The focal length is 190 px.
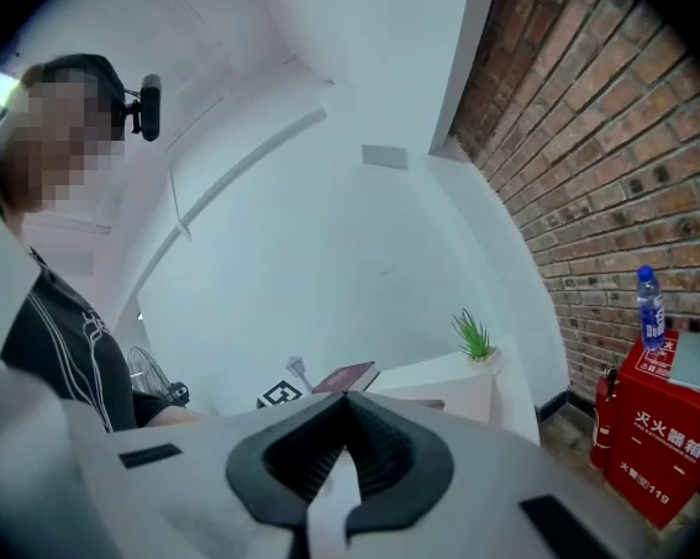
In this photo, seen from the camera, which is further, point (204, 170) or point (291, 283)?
point (204, 170)

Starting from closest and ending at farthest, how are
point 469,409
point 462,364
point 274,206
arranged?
1. point 469,409
2. point 462,364
3. point 274,206

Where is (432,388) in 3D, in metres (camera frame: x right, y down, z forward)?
(0.136, 0.177, 0.262)

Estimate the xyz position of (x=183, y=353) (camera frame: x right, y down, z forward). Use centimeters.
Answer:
(-120.6, 51.2, 101.7)

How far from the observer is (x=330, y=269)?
88.9cm

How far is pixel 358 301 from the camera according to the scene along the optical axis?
0.86 meters

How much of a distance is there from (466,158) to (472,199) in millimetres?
196

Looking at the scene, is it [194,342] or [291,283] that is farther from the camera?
[194,342]

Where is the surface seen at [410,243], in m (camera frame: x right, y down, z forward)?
(0.280, -0.168, 0.841)

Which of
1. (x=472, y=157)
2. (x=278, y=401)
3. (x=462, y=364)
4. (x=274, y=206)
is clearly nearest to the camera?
(x=278, y=401)

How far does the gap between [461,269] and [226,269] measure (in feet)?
4.12

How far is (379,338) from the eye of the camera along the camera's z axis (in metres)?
0.83

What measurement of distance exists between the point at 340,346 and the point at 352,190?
2.533 ft

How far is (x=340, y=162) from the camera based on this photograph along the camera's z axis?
926 millimetres

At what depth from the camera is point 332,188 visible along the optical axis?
3.019ft

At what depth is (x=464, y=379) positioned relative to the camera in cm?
23.5

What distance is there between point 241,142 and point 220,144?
8.49 inches

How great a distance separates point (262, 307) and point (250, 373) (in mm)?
400

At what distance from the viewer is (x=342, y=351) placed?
85.2 centimetres

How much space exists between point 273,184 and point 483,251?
1.10 m

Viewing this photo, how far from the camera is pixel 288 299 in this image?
0.91m

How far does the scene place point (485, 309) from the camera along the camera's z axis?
29.79 inches

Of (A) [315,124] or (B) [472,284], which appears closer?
(B) [472,284]
